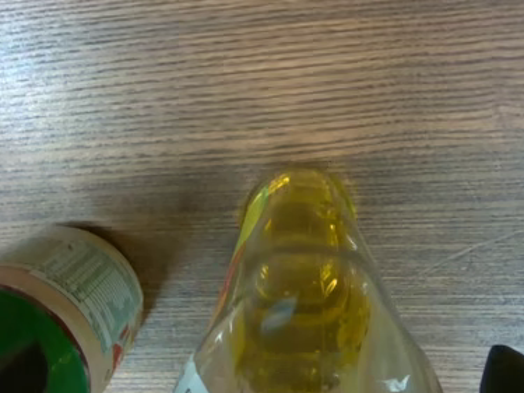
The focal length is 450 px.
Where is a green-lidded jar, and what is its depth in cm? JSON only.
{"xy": [52, 293], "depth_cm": 14.4}
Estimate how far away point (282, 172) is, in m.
0.183
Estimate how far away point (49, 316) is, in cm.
13.7
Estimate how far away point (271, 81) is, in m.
0.175
